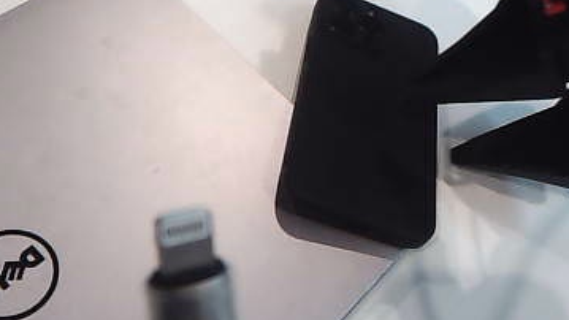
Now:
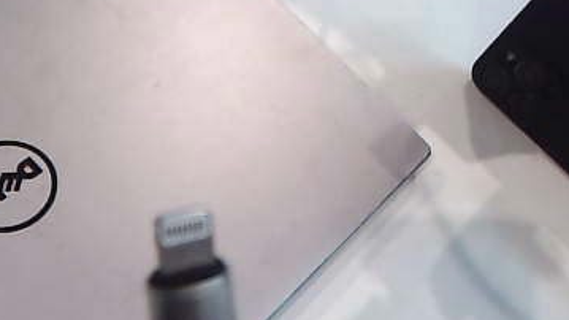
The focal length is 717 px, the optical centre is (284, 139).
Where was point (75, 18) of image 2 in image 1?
[77, 108]
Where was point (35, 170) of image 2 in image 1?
[38, 258]
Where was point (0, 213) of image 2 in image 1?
[3, 302]
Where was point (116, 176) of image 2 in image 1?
[116, 262]
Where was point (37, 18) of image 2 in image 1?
[41, 109]
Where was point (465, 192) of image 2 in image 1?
[459, 268]
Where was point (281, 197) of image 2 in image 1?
[277, 278]
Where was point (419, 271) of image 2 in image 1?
out of view
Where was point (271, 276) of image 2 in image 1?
out of view
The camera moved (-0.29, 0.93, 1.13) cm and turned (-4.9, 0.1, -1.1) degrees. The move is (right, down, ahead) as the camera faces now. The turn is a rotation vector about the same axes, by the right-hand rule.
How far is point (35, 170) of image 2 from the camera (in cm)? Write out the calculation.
In image 1: (38, 258)
Lens distortion: small
Corrected for the turn = (38, 258) rotated by (4.9, -0.1, 1.1) degrees = (37, 191)
Parallax in y = 191 - 170 = 21 px
Pixels from centre = 191 - 139 = 52 px
Depth = (focal length * move down - pixels from centre * move ahead) / parallax = (717 * 0.93 - 52 * 1.13) / 21 = (666.81 - 58.76) / 21 = 608.05 / 21 = 29.0 cm
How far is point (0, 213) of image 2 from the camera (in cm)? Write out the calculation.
In image 1: (3, 302)
Lens distortion: small
Corrected for the turn = (3, 302) rotated by (4.9, -0.1, 1.1) degrees = (3, 233)
Parallax in y = 233 - 213 = 20 px
Pixels from centre = 233 - 139 = 94 px
Depth = (focal length * move down - pixels from centre * move ahead) / parallax = (717 * 0.93 - 94 * 1.13) / 20 = (666.81 - 106.22) / 20 = 560.59 / 20 = 28.0 cm
